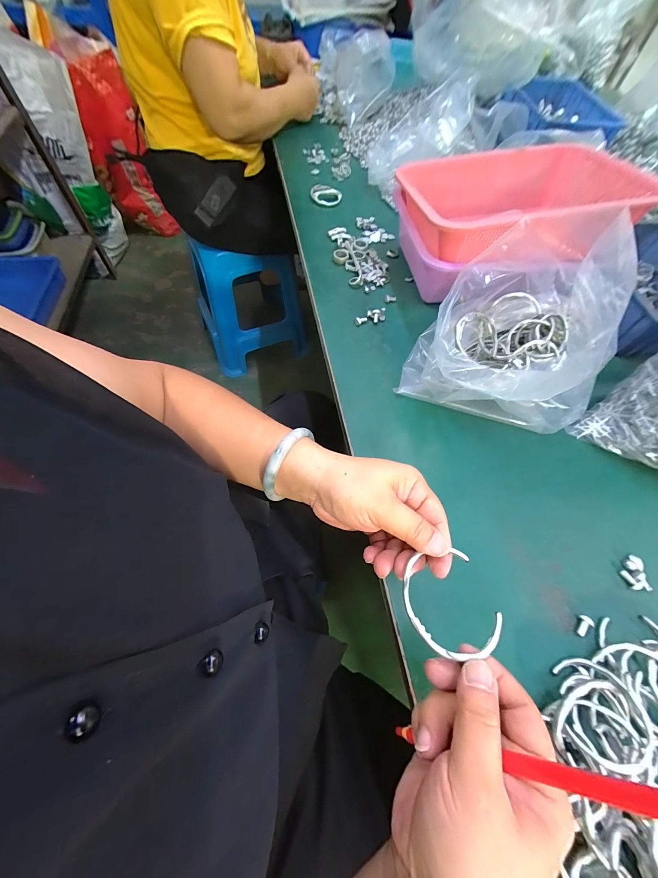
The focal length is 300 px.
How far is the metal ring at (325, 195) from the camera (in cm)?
59.3
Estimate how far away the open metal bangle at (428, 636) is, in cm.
19.5
